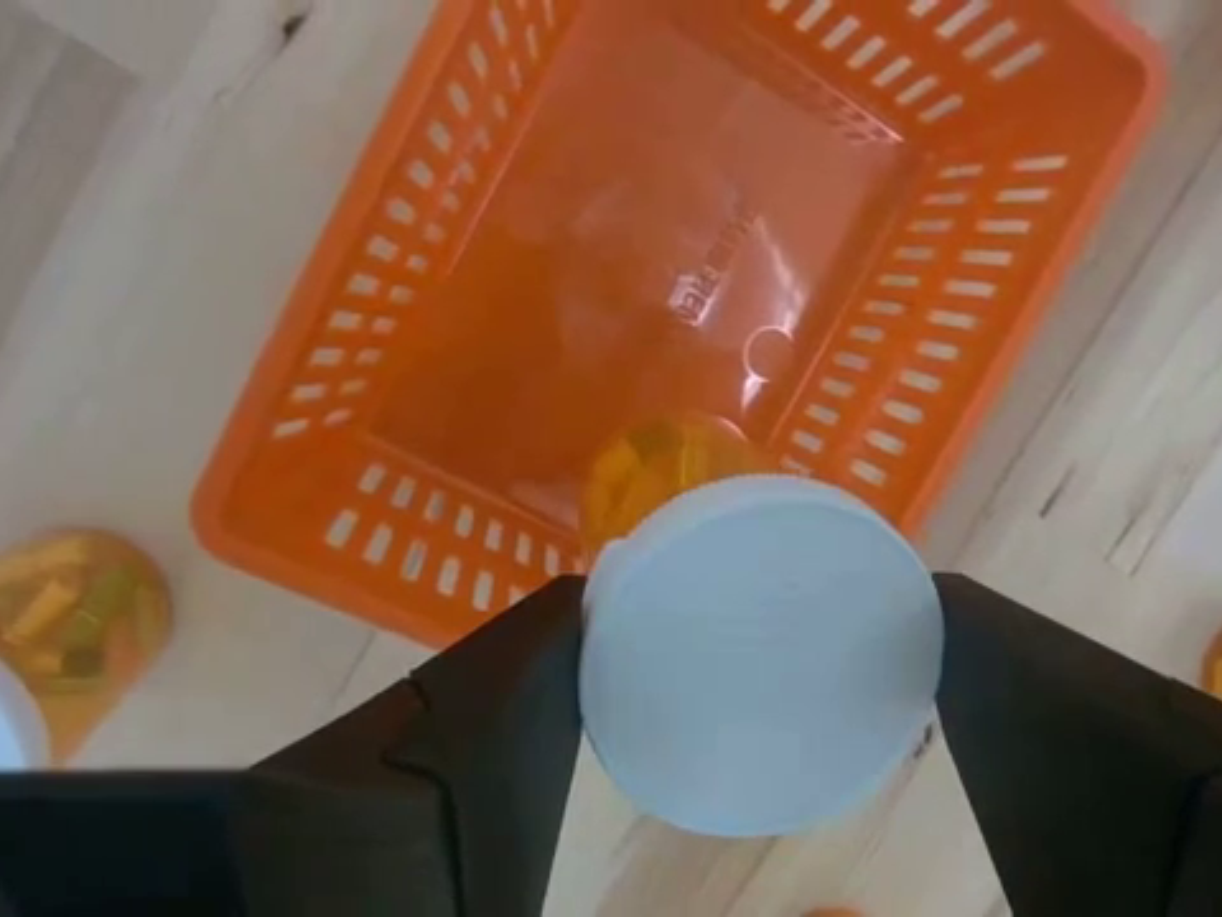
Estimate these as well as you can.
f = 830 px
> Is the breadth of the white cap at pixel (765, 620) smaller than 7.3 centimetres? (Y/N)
Y
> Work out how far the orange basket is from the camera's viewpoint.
19.1 centimetres
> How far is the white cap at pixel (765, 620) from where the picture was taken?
9.4 centimetres
